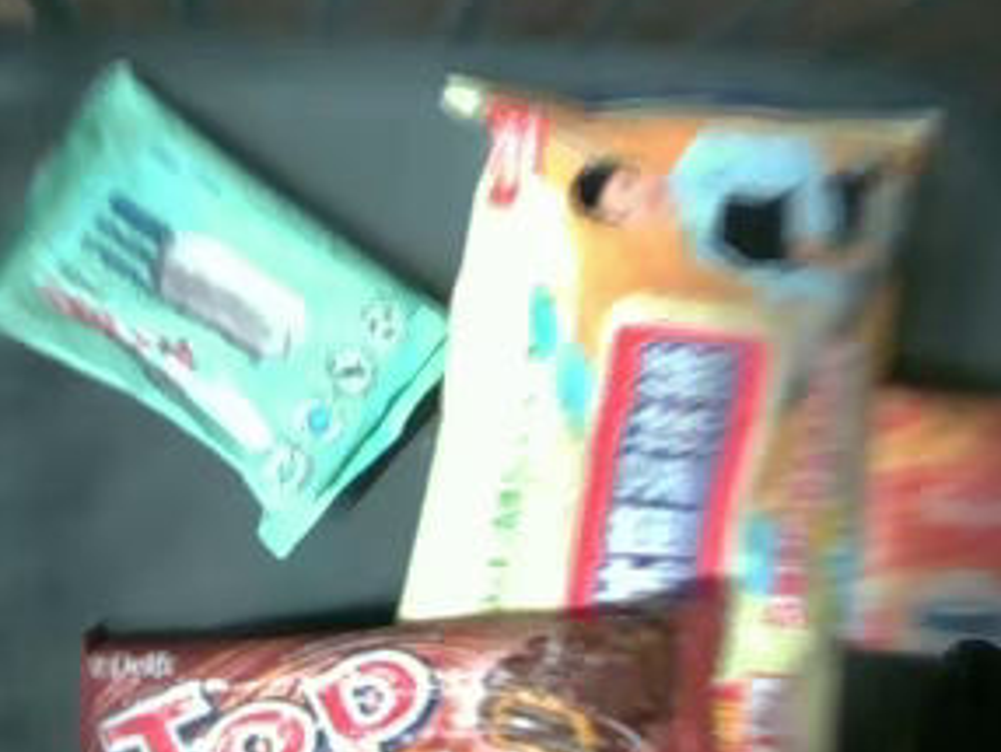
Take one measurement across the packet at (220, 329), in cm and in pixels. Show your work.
Physical size ≈ 11.5 cm
Endpoints: (34, 187), (381, 453)
Size in the image = √((381 - 34)² + (453 - 187)²) = 437 px
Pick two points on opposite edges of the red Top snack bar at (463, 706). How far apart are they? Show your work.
Physical size ≈ 16.5 cm
Endpoints: (85, 724), (704, 695)
Size in the image = √((704 - 85)² + (724 - 695)²) = 620 px
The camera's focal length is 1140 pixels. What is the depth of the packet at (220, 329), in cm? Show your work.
Depth = focal length · physical size / size in the image = 1140 · 11.5 / 437 = 30.0 cm
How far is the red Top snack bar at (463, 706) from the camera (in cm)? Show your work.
Depth = focal length · physical size / size in the image = 1140 · 16.5 / 620 = 30.3 cm
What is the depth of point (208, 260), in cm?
29.8
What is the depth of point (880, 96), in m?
0.334
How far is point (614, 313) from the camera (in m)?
0.296
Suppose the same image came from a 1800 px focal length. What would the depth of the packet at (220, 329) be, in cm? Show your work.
Depth = focal length · physical size / size in the image = 1800 · 11.5 / 437 = 47.4 cm
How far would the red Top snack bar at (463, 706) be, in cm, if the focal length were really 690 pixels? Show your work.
Depth = focal length · physical size / size in the image = 690 · 16.5 / 620 = 18.4 cm
